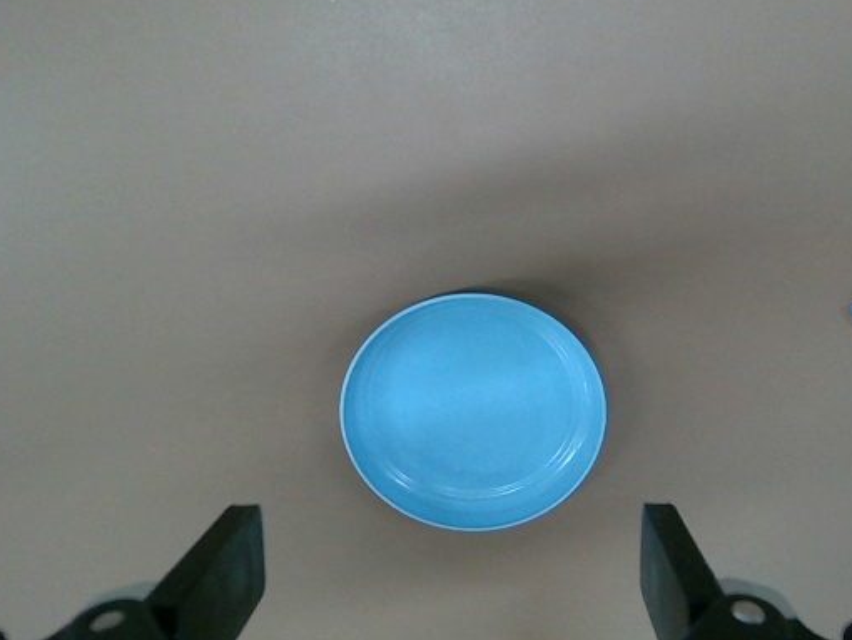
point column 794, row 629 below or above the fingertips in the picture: below
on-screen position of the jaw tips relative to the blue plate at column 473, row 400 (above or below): below
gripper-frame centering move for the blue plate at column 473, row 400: 0.2 inches left and 2.5 inches down
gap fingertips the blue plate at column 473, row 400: 13.2 inches
